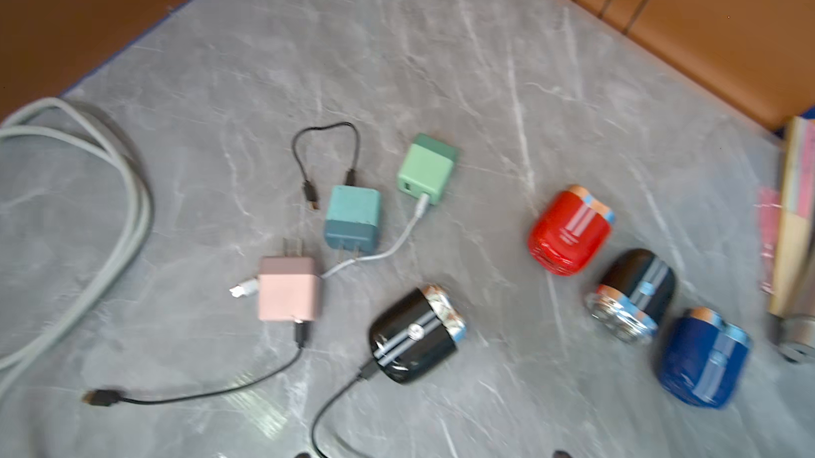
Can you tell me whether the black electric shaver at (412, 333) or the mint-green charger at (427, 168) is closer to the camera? the black electric shaver
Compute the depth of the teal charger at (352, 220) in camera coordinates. approximately 26.9 centimeters
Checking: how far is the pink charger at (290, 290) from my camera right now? approximately 24.9 centimeters
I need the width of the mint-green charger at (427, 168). approximately 4.2 centimeters
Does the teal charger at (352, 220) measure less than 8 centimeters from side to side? yes
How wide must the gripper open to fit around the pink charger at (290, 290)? approximately 4.3 centimeters
